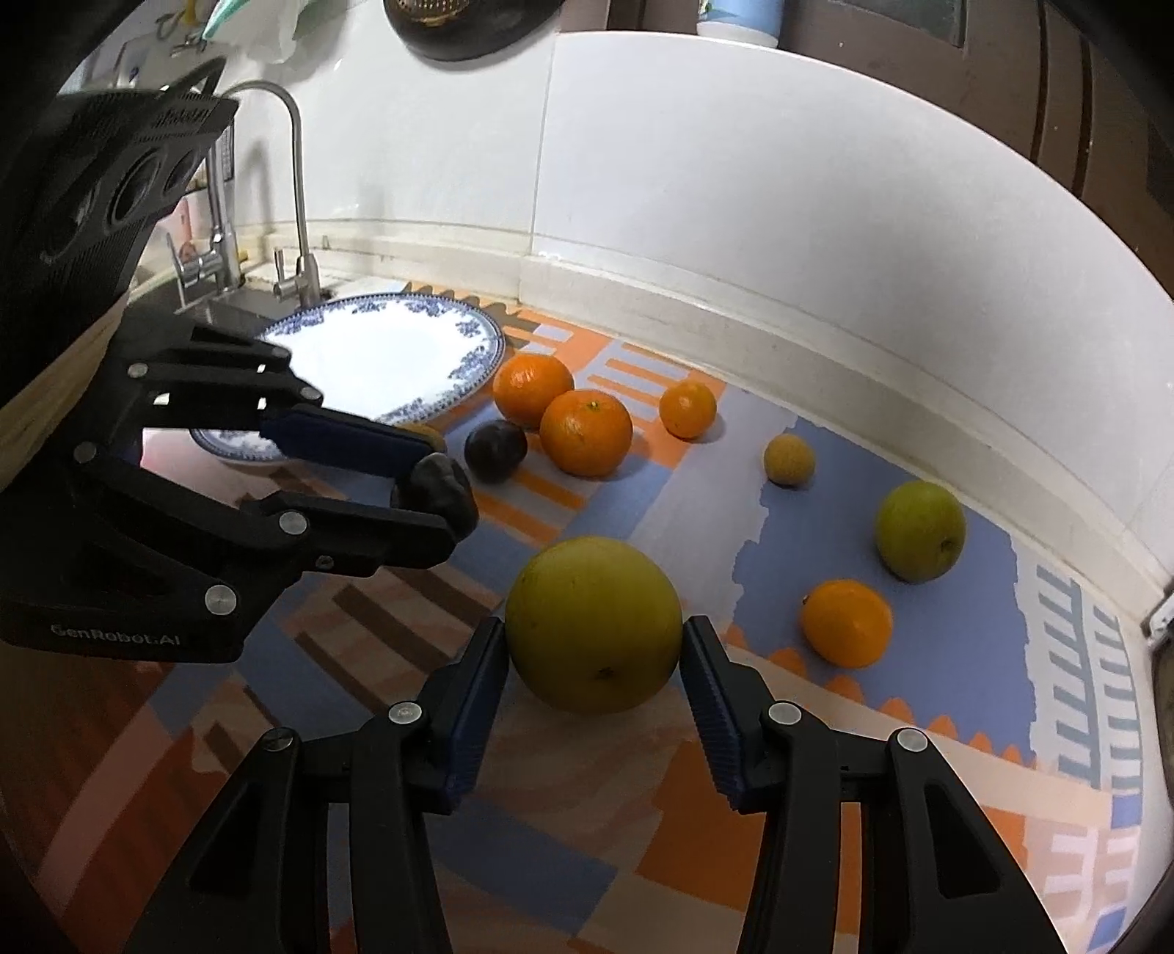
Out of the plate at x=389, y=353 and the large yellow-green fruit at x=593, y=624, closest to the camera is the large yellow-green fruit.
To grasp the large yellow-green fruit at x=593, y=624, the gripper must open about 44 mm.
